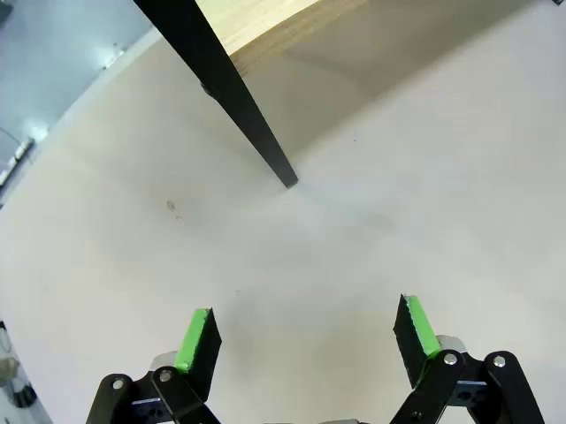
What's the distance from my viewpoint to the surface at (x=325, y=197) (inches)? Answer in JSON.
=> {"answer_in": 9.5}
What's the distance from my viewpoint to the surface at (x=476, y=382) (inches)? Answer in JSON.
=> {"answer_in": 3.0}
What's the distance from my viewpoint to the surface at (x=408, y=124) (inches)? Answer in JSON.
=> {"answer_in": 9.3}
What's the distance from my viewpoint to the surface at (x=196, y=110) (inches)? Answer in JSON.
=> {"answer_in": 10.5}
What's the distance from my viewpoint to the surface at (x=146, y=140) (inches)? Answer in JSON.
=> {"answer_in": 10.7}
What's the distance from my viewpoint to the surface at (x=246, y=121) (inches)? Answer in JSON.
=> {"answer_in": 5.0}
